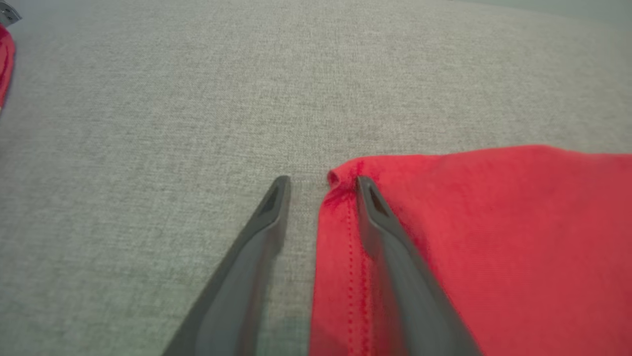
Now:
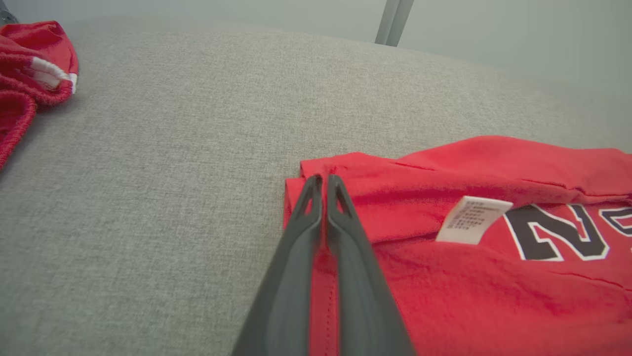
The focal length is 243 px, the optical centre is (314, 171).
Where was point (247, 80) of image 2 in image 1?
[257, 91]
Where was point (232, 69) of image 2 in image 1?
[234, 71]
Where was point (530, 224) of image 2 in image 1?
out of view
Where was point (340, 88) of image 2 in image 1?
[416, 93]
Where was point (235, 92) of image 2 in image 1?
[237, 119]
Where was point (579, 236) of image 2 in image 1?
out of view
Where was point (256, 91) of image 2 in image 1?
[273, 114]
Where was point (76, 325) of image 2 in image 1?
out of view
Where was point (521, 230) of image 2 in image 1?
out of view
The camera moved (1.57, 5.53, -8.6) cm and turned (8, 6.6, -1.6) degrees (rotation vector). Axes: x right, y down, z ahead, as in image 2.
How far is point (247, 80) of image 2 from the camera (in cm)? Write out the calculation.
In image 1: (257, 91)
Lens distortion: small
Corrected for the turn = (257, 91) rotated by (-8, -6.6, 1.6) degrees = (231, 123)
Shift in y = 123 − 80 = 43 px
Pixels from centre = 123 − 171 = -48 px
Depth = (focal length × move down − pixels from centre × move ahead) / shift = (243 × 5.53 − (-48) × (-8.6)) / 43 = (1343.79 − 412.8) / 43 = 930.99 / 43 = 21.7 cm
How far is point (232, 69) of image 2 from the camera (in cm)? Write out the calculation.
In image 1: (234, 71)
Lens distortion: small
Corrected for the turn = (234, 71) rotated by (-8, -6.6, 1.6) degrees = (209, 103)
Shift in y = 103 − 69 = 34 px
Pixels from centre = 103 − 171 = -68 px
Depth = (focal length × move down − pixels from centre × move ahead) / shift = (243 × 5.53 − (-68) × (-8.6)) / 34 = (1343.79 − 584.8) / 34 = 758.99 / 34 = 22.3 cm
